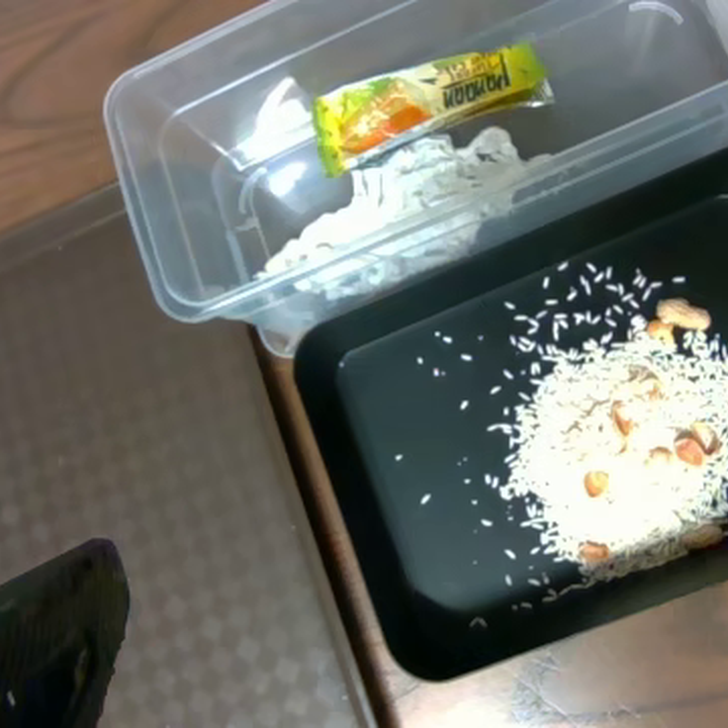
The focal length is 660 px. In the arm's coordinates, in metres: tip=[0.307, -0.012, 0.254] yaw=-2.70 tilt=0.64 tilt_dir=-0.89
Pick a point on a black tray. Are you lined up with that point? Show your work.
Black tray: pixel (718, 225)
Where the gripper would land if lowered vertically: (528, 518)
Gap right in the image ≈ 0.106 m
Gap up in the image ≈ 0.157 m
Image right, in the arm's axes = (cos(yaw), sin(yaw)) = (cos(-2.70), sin(-2.70)) = (-0.904, -0.427)
Image up, in the arm's axes = (-sin(yaw), cos(yaw)) = (0.427, -0.904)
Move = gap right * image right + gap up * image up = 0.106 * (-0.904, -0.427) + 0.157 * (0.427, -0.904) = (-0.029, -0.187) m
Goal = tip + move = (0.307, -0.012) + (-0.029, -0.187) = (0.278, -0.199) m
Distance to move = sqrt((-0.029)^2 + (-0.187)^2) = 0.189 m
Lined up (within 0.02 m)? 0.189 >= 0.02, so no
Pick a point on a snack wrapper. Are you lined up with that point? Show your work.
Snack wrapper: pixel (395, 108)
Where the gripper would land if lowered vertically: (528, 518)
Gap right in the image ≈ -0.068 m
Gap up in the image ≈ 0.224 m
Image right, in the arm's axes = (cos(yaw), sin(yaw)) = (cos(-2.70), sin(-2.70)) = (-0.904, -0.427)
Image up, in the arm's axes = (-sin(yaw), cos(yaw)) = (0.427, -0.904)
Move = gap right * image right + gap up * image up = -0.068 * (-0.904, -0.427) + 0.224 * (0.427, -0.904) = (0.157, -0.173) m
Goal = tip + move = (0.307, -0.012) + (0.157, -0.173) = (0.464, -0.185) m
Distance to move = sqrt(0.157^2 + (-0.173)^2) = 0.234 m
Lined up (within 0.02 m)? 0.234 >= 0.02, so no
